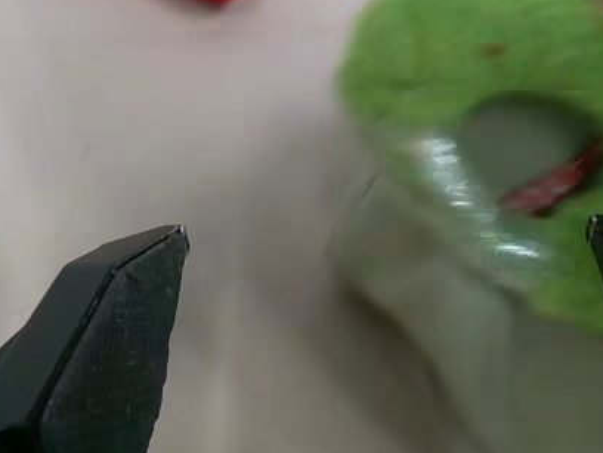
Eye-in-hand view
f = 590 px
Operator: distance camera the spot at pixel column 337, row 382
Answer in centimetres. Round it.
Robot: 16
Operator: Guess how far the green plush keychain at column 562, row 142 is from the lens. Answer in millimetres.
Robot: 116
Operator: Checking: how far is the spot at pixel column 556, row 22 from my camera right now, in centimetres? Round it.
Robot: 11
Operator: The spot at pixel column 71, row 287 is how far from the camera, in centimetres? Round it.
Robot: 8
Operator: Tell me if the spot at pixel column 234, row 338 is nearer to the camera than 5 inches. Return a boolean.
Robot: false
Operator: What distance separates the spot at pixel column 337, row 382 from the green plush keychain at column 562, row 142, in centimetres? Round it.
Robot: 9
